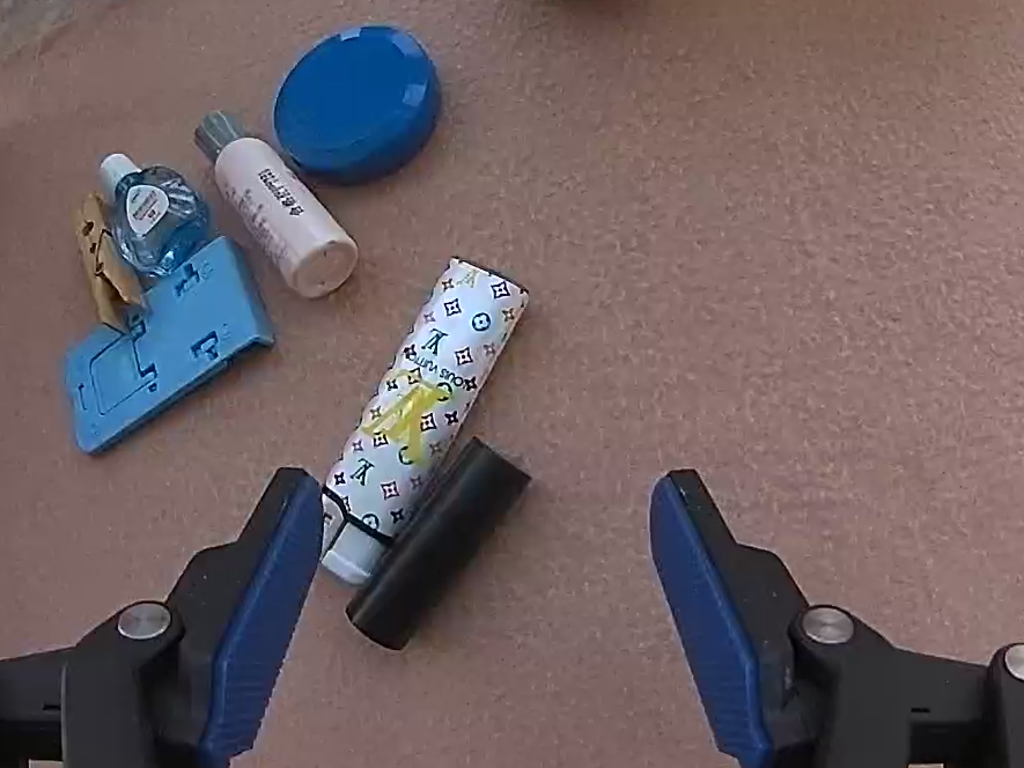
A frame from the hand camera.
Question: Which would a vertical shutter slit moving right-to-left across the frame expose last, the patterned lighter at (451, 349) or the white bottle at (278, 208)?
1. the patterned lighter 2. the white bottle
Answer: 2

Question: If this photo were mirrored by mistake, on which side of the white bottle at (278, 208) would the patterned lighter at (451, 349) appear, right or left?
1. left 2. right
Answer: 1

